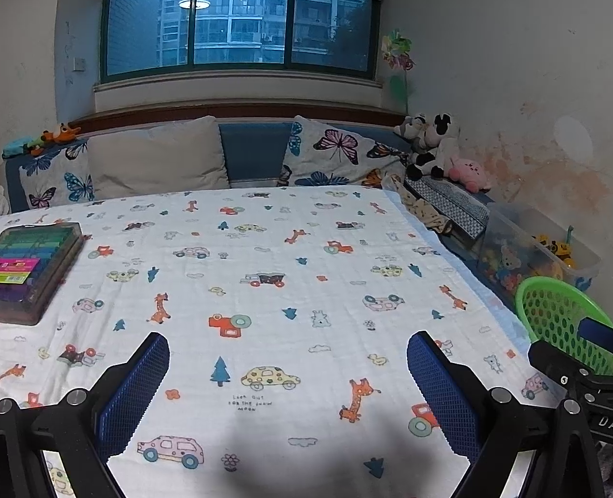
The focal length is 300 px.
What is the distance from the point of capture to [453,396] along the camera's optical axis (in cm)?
6.9

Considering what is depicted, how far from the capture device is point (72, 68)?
3.453 feet

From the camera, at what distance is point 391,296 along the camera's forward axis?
1.200ft

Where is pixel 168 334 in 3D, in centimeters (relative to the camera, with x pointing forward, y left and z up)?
(27.7, 14.2, -9.0)

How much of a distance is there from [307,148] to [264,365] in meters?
1.128

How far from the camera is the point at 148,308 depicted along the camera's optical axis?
1.001 ft

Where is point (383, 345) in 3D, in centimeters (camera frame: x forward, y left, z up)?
(29.5, -8.2, -10.1)

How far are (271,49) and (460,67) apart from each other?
51.05 inches

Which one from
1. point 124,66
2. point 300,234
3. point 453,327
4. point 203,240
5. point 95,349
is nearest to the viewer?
point 95,349

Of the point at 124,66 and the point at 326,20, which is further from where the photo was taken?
the point at 326,20

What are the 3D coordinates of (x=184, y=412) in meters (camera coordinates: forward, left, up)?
(0.206, 0.099, -0.138)

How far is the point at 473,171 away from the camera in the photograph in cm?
117.4

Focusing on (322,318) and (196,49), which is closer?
(322,318)

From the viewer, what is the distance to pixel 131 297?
12.47 inches

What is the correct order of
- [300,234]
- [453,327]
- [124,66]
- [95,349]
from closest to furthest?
1. [95,349]
2. [453,327]
3. [300,234]
4. [124,66]

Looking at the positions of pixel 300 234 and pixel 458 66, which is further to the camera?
pixel 458 66

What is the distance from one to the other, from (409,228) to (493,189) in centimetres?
95.7

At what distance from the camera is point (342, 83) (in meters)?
1.891

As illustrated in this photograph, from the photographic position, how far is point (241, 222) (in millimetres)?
503

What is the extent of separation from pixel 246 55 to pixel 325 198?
1748mm

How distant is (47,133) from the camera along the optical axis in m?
0.967

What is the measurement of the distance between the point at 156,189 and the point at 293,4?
5.606 feet

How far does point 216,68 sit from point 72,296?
1.965 m
